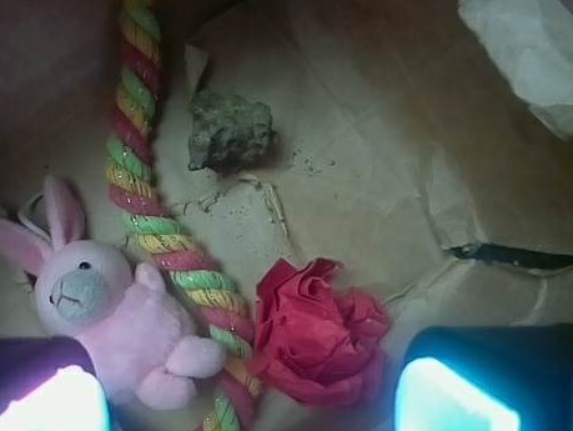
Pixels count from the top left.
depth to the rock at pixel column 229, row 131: 16.4 centimeters.
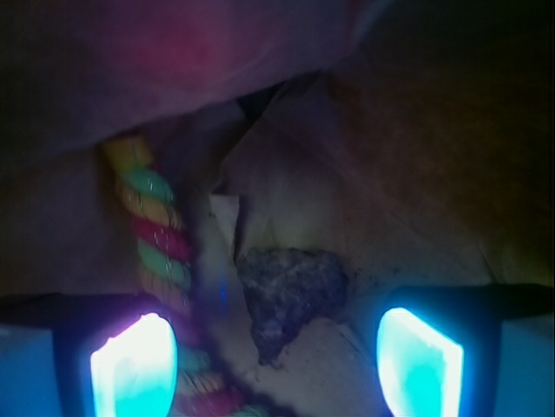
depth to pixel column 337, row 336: 11.6 centimeters.
